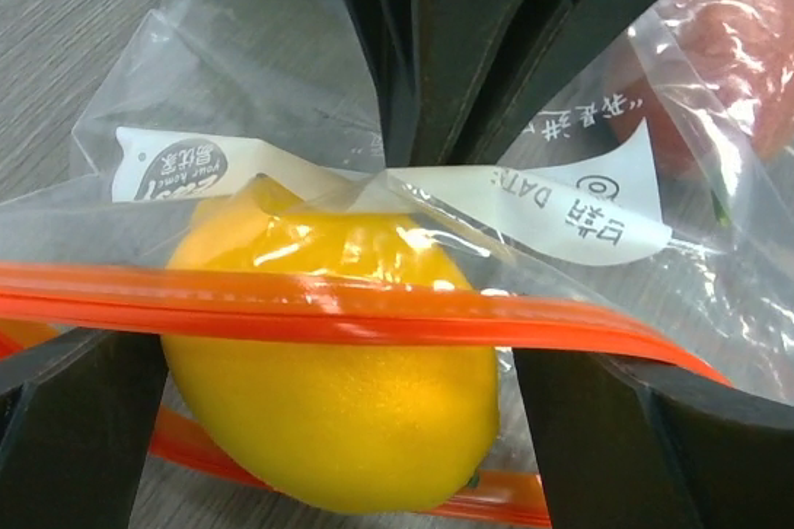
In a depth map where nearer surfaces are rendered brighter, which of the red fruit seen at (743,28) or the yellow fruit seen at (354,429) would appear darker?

the red fruit

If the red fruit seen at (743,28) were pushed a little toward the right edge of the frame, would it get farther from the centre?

yes

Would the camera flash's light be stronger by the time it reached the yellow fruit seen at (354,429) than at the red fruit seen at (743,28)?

yes

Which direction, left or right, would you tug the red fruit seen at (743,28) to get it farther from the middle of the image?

right

